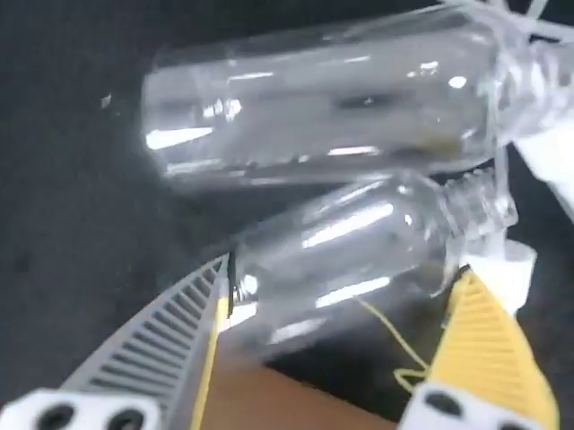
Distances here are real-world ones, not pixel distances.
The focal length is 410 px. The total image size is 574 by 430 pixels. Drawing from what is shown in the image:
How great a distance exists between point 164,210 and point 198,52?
6.2 centimetres

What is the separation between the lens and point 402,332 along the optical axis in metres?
0.16

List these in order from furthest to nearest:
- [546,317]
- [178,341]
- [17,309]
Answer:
[17,309] > [546,317] > [178,341]

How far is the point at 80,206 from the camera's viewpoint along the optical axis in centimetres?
17.2

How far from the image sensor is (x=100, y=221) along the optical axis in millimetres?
172

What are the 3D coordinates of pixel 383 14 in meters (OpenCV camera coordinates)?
(0.034, -0.061, 0.128)

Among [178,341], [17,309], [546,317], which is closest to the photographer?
[178,341]

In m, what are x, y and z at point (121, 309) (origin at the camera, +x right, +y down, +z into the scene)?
(-0.070, 0.045, 0.185)

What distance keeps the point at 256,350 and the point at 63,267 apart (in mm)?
94

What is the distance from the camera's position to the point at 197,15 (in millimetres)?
139

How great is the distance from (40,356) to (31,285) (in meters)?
0.04

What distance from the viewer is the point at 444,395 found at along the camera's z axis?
74 mm

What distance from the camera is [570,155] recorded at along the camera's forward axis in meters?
0.12

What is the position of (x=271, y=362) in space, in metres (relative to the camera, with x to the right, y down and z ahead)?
(-0.002, 0.066, 0.177)

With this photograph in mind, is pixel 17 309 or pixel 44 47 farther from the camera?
pixel 17 309

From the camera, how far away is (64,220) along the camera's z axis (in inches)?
6.92

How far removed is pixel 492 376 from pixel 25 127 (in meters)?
0.18

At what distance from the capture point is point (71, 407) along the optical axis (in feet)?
0.23

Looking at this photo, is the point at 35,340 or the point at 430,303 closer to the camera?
the point at 430,303

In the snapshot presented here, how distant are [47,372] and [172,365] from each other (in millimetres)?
160

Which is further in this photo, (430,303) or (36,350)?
(36,350)

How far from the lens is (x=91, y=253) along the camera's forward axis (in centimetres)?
17.8

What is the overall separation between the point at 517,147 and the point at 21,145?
18.5 centimetres
